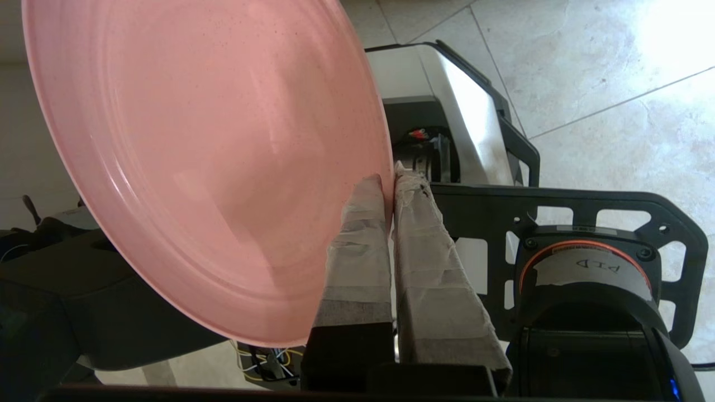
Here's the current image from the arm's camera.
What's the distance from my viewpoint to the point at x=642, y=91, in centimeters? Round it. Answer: It's about 71 centimeters away.
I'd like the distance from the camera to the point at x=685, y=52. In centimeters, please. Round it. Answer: Around 66 centimeters.
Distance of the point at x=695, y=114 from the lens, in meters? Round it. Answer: About 0.69 meters from the camera.
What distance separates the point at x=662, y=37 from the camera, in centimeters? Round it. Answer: Approximately 67 centimeters.
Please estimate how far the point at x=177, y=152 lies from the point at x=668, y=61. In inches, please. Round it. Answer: approx 34 inches
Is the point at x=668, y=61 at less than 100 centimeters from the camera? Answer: yes
